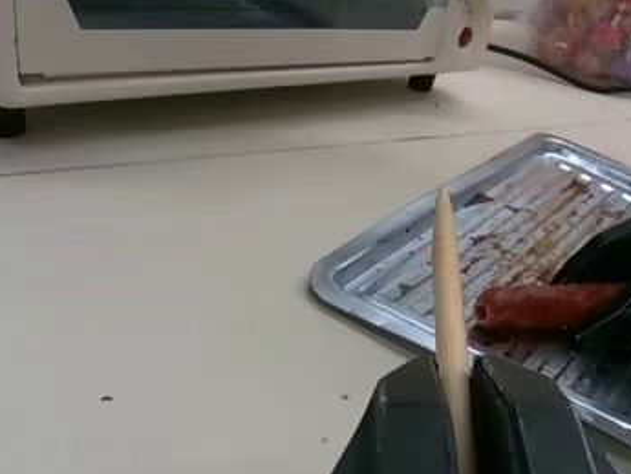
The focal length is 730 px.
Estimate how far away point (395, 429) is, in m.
0.075
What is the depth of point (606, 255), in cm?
27.5
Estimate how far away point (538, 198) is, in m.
0.369
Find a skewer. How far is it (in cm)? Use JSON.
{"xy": [450, 313], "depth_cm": 11.3}
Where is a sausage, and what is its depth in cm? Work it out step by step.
Location: (545, 304)
Endpoints: (476, 307), (609, 307)
Apparent span = 609 - 476 = 133 px
Actual span ≈ 4.7 cm
Distance = focal length · actual span / apparent span = 730 · 4.7 / 133 = 25.8 cm
